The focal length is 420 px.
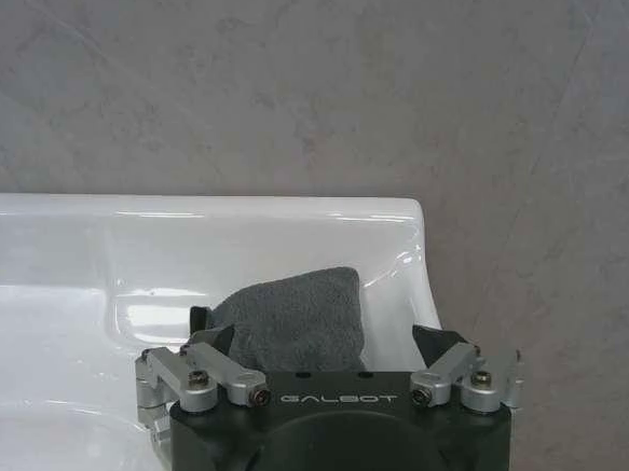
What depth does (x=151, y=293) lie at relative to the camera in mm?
289

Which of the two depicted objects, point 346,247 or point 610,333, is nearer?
point 346,247

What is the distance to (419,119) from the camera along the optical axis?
267mm

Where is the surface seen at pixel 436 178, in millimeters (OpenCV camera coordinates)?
(85, -40, 295)

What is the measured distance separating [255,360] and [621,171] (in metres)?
0.281

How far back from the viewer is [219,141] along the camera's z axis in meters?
0.273

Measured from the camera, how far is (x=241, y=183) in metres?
0.293

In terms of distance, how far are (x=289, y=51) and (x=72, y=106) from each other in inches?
5.47

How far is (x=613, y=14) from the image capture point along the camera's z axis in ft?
0.765

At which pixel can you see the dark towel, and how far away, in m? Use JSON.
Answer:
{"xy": [292, 323], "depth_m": 0.226}

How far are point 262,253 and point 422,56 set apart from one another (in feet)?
0.519

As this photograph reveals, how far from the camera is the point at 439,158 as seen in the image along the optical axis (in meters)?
0.286

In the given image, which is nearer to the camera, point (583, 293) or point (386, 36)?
point (386, 36)

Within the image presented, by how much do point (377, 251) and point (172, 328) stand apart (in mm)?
147

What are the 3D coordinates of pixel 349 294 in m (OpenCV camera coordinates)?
(0.020, 0.035, 0.251)

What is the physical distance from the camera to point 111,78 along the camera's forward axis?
0.804 feet

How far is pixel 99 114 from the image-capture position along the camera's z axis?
10.20 inches

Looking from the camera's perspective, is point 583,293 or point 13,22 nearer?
point 13,22
